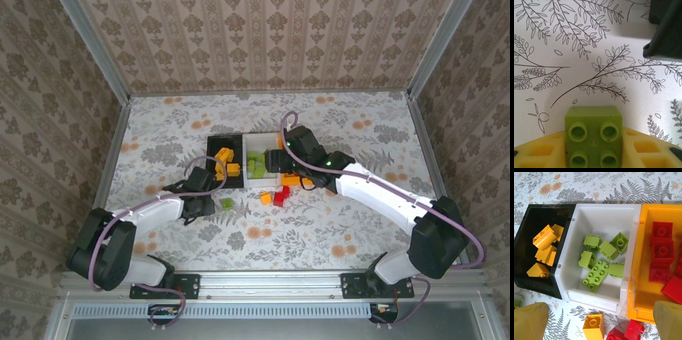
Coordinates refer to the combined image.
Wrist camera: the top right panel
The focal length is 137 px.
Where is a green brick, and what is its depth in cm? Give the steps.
Position in the image: (593, 134)
Edge pixels: (565, 137), (622, 137)
Size in pixels = 622 - 565 = 57 px
Actual size ~ 3.2 cm
Depth = focal length * actual size / size in pixels = 137 * 3.2 / 57 = 7.7 cm
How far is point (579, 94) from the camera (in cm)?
9.1
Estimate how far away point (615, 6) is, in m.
0.09
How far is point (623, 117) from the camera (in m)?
0.09
